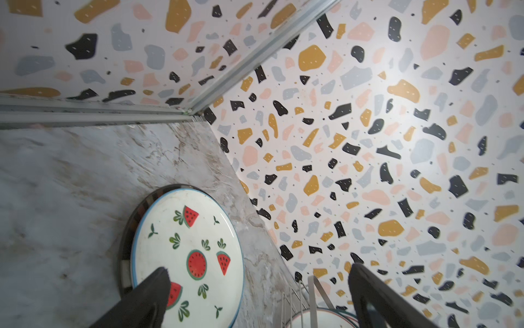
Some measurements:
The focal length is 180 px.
Query: How much approach distance remains between the fingertips and the plate at (186, 239)? Report lengths in meters.
Result: 0.151
Query: Is the plate at (186, 239) left or right of the gripper, and by how much? Report lengths in meters. Use signs: + is left.
Result: 0.109
